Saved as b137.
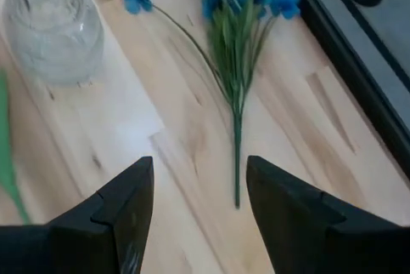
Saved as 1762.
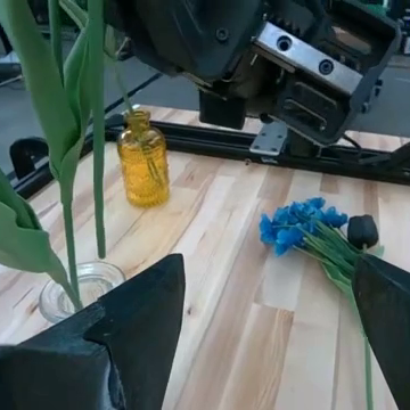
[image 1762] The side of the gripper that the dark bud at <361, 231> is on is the right.
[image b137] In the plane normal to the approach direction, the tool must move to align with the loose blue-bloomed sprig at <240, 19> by 57mm to the right and 55mm up.
